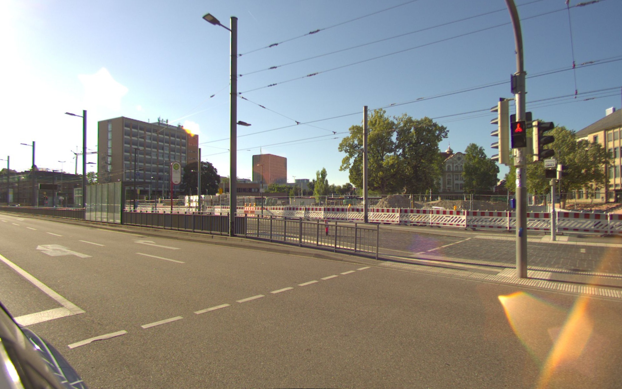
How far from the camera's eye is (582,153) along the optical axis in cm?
5893

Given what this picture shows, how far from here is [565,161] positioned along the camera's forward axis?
58.8 meters

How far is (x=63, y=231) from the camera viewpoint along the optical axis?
22427 mm

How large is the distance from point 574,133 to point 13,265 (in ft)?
319

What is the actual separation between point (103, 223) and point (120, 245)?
10.3 metres

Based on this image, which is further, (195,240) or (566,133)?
(566,133)

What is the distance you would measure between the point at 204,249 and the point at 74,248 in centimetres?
502

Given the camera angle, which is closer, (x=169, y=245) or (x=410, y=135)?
(x=169, y=245)

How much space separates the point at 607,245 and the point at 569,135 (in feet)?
214

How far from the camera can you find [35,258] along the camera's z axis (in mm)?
9846

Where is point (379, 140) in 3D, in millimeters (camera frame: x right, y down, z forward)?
(14957, -10400, 65518)

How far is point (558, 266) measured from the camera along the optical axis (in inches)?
342

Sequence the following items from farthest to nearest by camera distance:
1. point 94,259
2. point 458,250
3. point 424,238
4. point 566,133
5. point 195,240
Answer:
1. point 566,133
2. point 424,238
3. point 195,240
4. point 458,250
5. point 94,259

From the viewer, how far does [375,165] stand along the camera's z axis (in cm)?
6425

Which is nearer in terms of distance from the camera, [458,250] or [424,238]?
[458,250]

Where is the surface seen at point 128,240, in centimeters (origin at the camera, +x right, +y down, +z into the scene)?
(-884, 229, 1611)

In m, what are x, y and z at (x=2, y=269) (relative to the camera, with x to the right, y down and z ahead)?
(-7.47, 1.82, 7.95)

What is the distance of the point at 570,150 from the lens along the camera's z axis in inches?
2540

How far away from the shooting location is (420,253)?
11.1 m

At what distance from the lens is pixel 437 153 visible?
64.5 m

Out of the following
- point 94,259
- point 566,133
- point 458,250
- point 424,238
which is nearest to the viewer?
point 94,259

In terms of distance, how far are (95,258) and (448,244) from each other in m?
13.1

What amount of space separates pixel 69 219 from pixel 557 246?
34.0 meters
